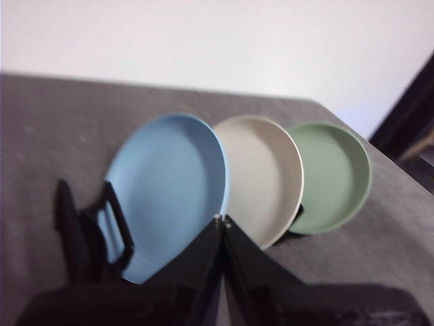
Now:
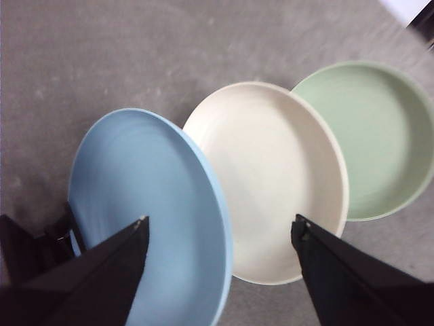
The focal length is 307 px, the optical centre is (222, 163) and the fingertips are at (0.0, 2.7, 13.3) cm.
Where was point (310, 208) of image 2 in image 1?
[281, 199]
